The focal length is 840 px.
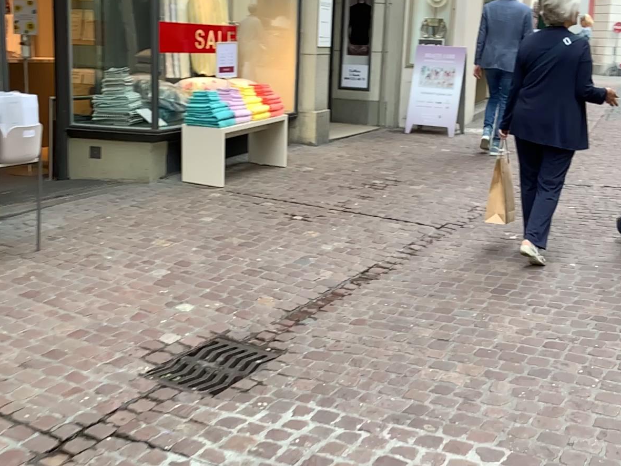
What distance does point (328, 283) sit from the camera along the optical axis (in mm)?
4682

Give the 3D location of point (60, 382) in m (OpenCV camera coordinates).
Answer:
(-1.03, 0.61, 3.47)

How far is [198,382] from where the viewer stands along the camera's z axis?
349 centimetres

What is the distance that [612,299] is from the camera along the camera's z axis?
170 inches

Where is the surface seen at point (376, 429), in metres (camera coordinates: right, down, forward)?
(0.23, 0.70, 3.02)

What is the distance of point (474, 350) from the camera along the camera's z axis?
12.2 feet

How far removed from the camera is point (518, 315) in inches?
163

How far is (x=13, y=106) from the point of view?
186 inches

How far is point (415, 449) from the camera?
9.40ft

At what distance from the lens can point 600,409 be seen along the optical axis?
310 centimetres

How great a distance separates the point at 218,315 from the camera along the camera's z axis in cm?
421

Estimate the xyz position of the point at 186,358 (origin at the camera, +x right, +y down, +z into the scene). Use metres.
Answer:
(-0.55, 0.55, 3.72)
